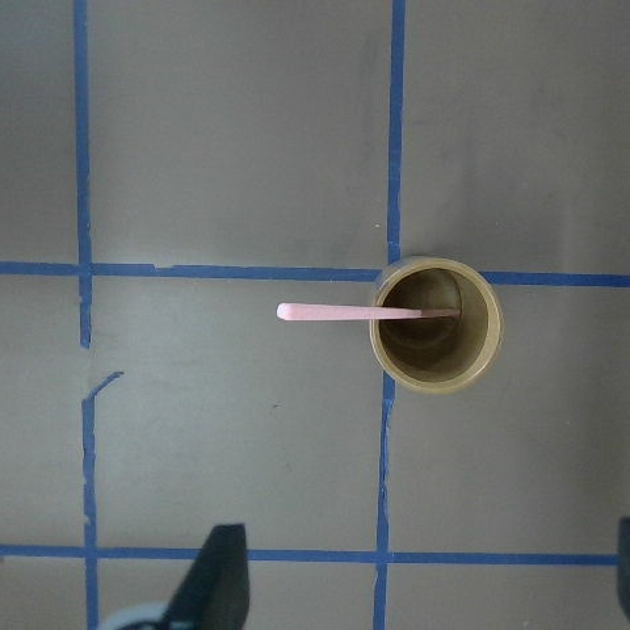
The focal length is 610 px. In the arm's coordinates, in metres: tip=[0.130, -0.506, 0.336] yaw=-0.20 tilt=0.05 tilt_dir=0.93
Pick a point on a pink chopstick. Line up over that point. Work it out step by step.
Pink chopstick: at (289, 311)
Spot straight below the gripper: (391, 364)
Error right in the image ~ -0.053 m
Error up in the image ~ 0.055 m
Image right, in the arm's axes = (cos(yaw), sin(yaw)) = (cos(-0.20), sin(-0.20)) = (0.980, -0.199)
Image up, in the arm's axes = (-sin(yaw), cos(yaw)) = (0.199, 0.980)
Move = error right * image right + error up * image up = -0.053 * (0.980, -0.199) + 0.055 * (0.199, 0.980) = (-0.041, 0.064) m
Goal = tip + move = (0.130, -0.506) + (-0.041, 0.064) = (0.089, -0.442) m
Length of the move = sqrt((-0.041)**2 + 0.064**2) = 0.076 m
Lined up already (within 0.02 m)? 0.076 >= 0.02, so no
